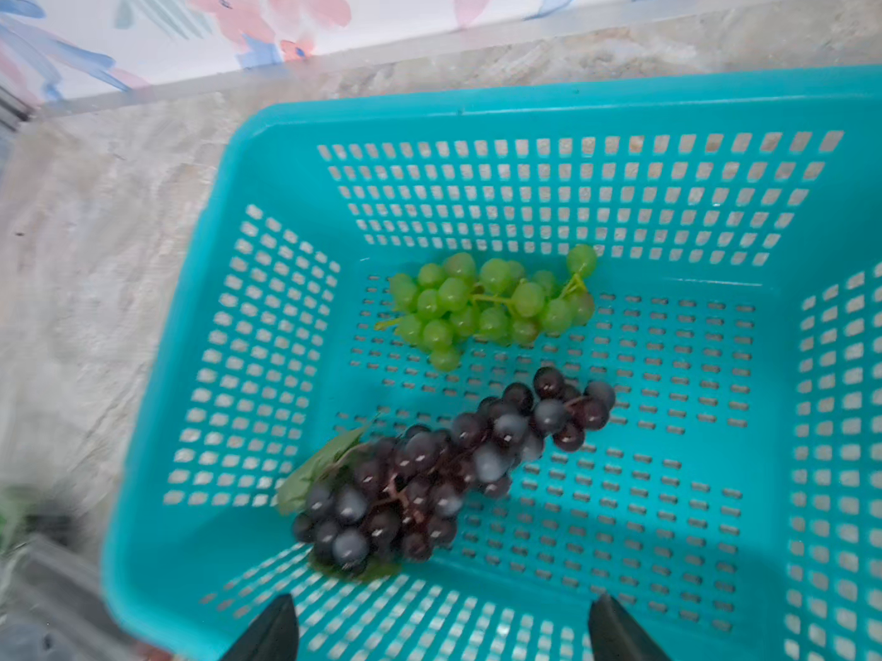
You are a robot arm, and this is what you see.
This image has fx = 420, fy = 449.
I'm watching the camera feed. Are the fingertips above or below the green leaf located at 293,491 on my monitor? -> Below.
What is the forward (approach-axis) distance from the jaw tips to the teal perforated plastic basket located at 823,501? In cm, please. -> 8.9 cm.
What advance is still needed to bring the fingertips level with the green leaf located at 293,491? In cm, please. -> 14.0 cm.
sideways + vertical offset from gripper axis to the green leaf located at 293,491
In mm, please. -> Left 104 mm and down 87 mm.
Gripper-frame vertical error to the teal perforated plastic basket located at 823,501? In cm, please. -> Down 4.7 cm.
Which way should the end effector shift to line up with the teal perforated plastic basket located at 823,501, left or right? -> Right.
